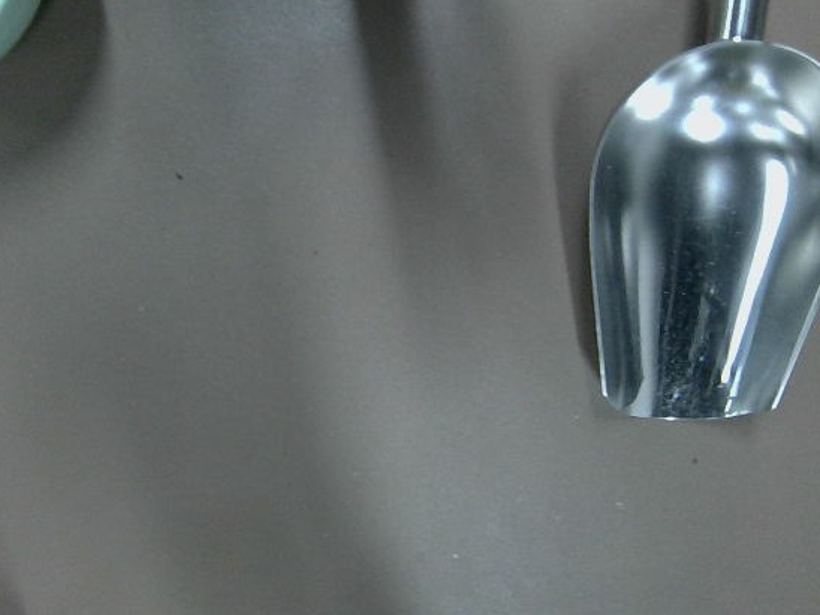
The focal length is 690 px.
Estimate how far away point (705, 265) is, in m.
0.281
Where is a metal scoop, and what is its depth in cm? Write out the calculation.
Position in the image: (726, 241)
Edges: (637, 416), (777, 45)
Size in the image = sqrt((777 - 637)^2 + (416 - 45)^2) = 397 px
Actual size ≈ 15.9 cm
Distance from the camera = focal length * actual size / size in the image = 690 * 15.9 / 397 = 27.6 cm
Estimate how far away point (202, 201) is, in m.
0.296
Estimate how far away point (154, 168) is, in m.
0.294
